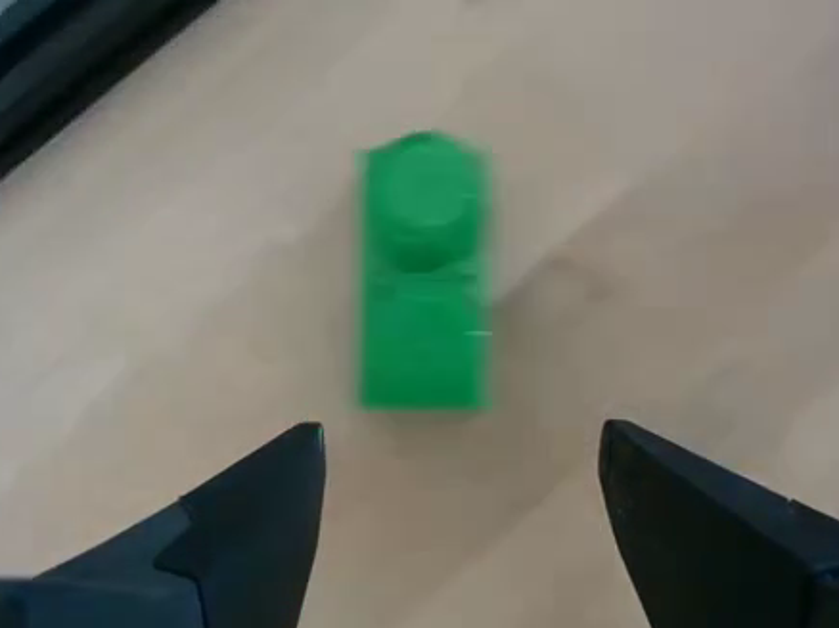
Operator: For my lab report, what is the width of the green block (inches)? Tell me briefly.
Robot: It measures about 1.1 inches.
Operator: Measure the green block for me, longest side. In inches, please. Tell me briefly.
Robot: Best guess, 2.3 inches.
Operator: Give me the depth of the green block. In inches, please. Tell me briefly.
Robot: Estimated at 5.3 inches.
